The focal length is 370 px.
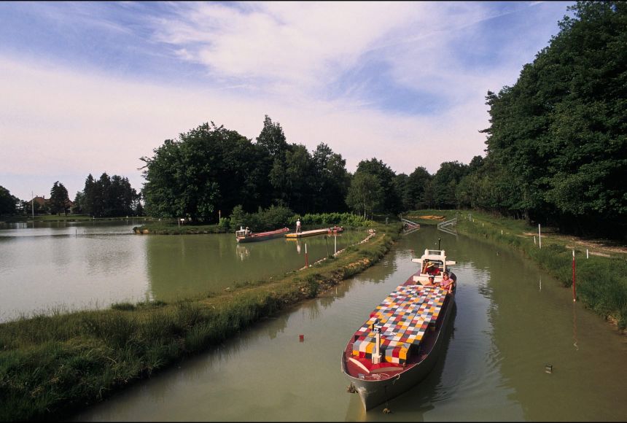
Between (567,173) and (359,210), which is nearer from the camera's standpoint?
(567,173)

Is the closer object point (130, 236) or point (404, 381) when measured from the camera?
point (404, 381)

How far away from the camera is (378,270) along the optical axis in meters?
23.6

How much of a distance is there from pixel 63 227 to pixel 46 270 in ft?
178

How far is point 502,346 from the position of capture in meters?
11.1

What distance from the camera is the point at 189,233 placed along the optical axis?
52250mm

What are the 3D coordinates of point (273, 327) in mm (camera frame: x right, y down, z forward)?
(-1383, 4023, 12742)

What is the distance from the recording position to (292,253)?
103 ft

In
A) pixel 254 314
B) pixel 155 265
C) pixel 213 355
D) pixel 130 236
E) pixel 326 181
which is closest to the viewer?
pixel 213 355

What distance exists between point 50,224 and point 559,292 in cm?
9133

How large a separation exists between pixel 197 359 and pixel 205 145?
55.5m

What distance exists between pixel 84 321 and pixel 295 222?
159 feet

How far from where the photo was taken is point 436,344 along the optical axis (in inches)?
369

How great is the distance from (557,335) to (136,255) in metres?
28.7

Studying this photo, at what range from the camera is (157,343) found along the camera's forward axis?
31.7 ft

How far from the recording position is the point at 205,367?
31.4 ft

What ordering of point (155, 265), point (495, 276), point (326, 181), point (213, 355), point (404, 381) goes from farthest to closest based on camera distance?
point (326, 181) → point (155, 265) → point (495, 276) → point (213, 355) → point (404, 381)

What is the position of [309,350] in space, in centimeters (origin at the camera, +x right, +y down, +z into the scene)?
(-12, 407, 1072)

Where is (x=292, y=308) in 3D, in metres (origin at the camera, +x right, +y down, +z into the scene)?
(-0.85, 3.94, 14.95)

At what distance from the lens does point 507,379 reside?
8.95 meters

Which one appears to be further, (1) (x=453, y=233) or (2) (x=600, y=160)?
(1) (x=453, y=233)

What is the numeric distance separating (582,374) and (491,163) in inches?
2415

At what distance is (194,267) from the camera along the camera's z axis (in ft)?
78.9
